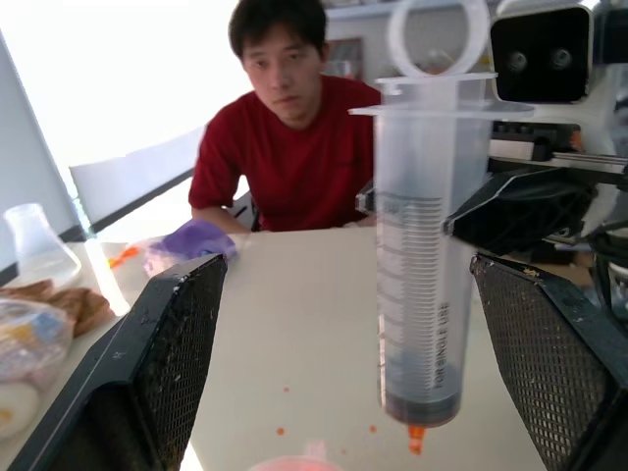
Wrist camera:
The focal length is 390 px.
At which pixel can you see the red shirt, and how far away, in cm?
(295, 147), 92.6 centimeters
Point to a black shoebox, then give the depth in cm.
Not in the image
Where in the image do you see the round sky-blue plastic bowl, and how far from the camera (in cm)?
Not in frame
